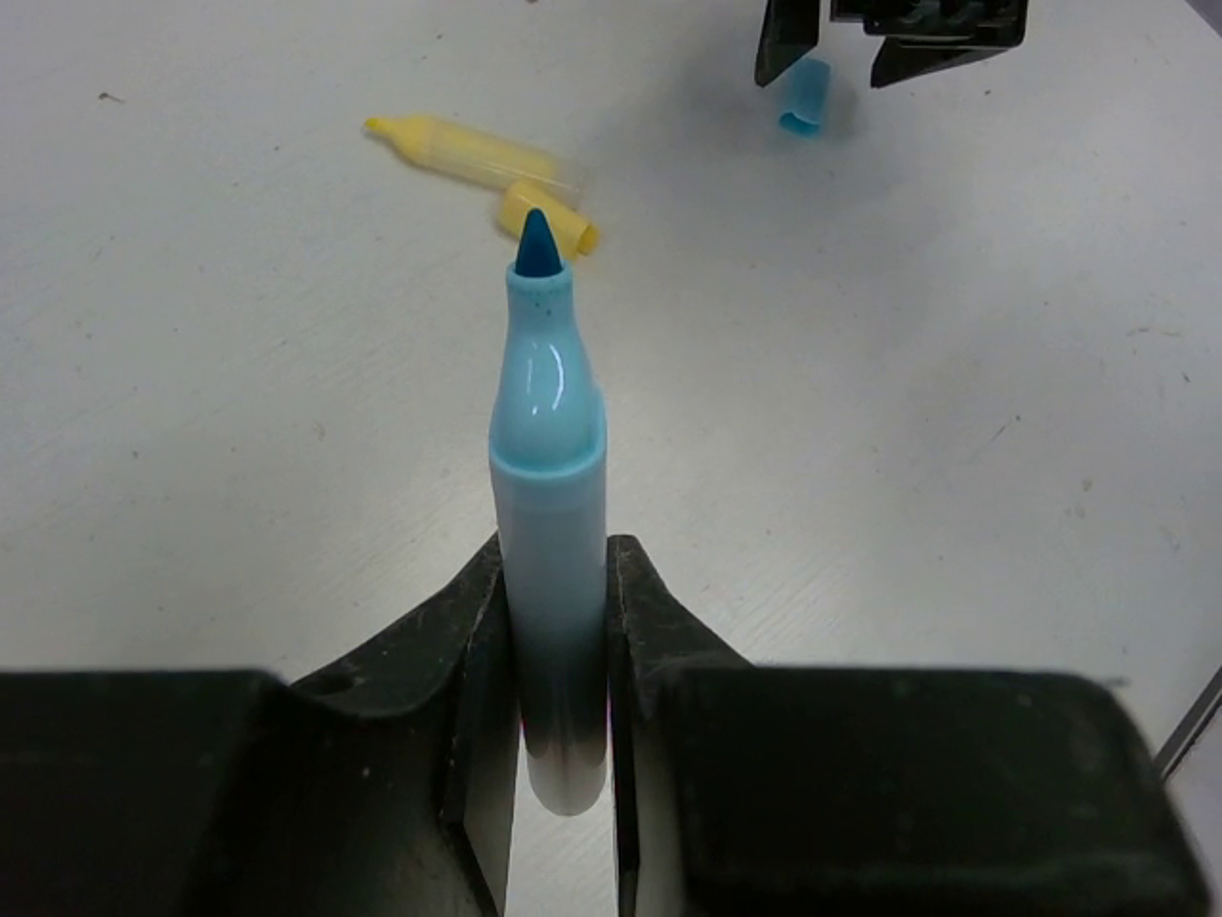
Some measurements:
**Question:** Find the distance between the blue marker near (x=548, y=421) and the camera. A rough figure will do.
**Answer:** The blue marker near (x=548, y=421) sits about 9 cm away.

